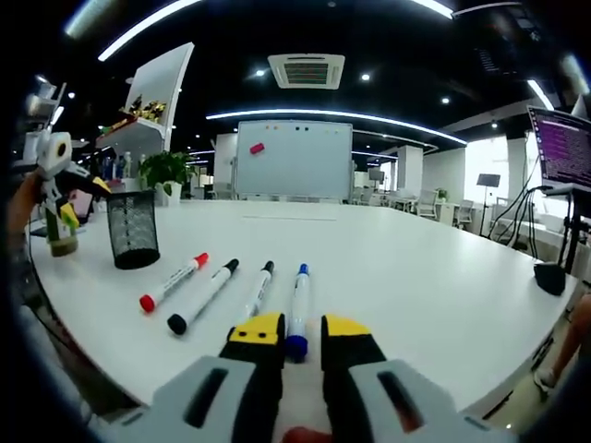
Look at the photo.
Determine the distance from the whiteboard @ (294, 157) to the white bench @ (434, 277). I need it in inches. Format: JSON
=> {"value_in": 52.5}
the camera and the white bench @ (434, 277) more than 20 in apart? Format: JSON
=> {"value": false}
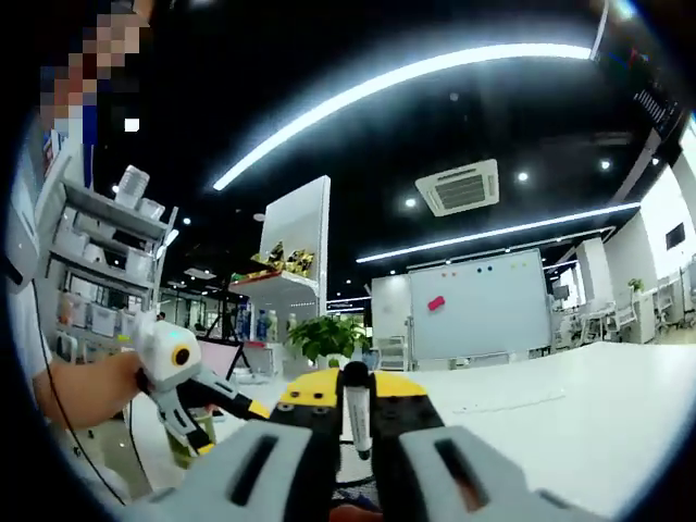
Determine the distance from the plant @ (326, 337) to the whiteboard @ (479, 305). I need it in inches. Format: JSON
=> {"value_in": 35.5}
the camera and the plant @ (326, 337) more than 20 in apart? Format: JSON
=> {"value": true}
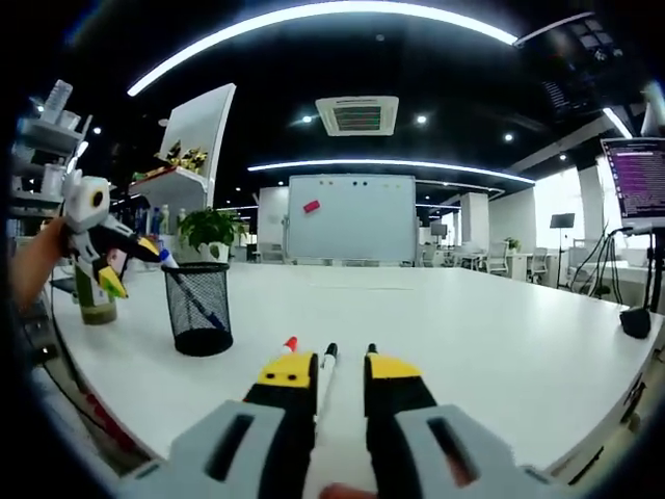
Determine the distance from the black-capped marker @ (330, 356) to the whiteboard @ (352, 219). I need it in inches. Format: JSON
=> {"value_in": 51.5}
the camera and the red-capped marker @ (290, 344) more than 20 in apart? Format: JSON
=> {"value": false}
